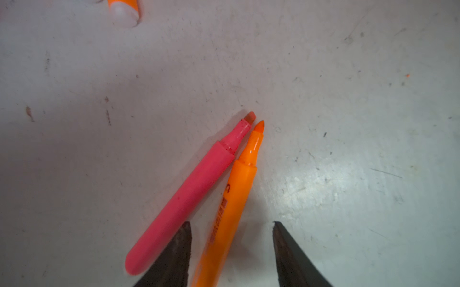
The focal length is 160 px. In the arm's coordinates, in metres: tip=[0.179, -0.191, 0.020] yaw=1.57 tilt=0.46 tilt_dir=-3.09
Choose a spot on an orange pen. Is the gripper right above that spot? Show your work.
Orange pen: pixel (238, 189)
Going straight down, the gripper lands at: (230, 231)
Error right in the image: about 0.005 m
Error up in the image: about 0.024 m
Image right, in the arm's axes = (cos(yaw), sin(yaw)) = (cos(1.57), sin(1.57)) = (0.001, 1.000)
Image up, in the arm's axes = (-sin(yaw), cos(yaw)) = (-1.000, 0.001)
Move = error right * image right + error up * image up = 0.005 * (0.001, 1.000) + 0.024 * (-1.000, 0.001) = (-0.024, 0.005) m
Goal = tip + move = (0.179, -0.191) + (-0.024, 0.005) = (0.155, -0.186) m
Distance to move = sqrt((-0.024)^2 + 0.005^2) = 0.025 m
Lined up (within 0.02 m)? 0.025 >= 0.02, so no
